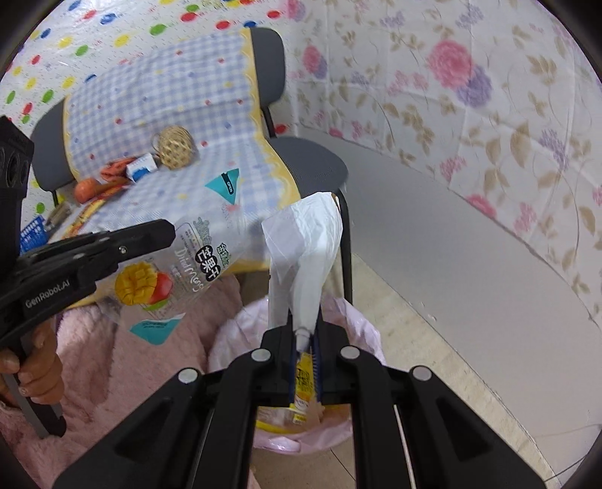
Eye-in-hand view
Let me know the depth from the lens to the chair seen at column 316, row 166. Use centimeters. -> 34.5 centimeters.
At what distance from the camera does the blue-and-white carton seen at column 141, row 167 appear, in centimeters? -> 40.1 centimeters.
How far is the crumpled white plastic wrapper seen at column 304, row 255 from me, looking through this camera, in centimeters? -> 12.3 centimeters.
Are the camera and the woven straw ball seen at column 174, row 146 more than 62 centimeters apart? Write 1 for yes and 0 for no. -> 0
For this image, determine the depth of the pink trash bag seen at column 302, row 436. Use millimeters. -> 243 millimeters.
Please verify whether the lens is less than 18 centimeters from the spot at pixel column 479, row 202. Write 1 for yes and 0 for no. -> 0
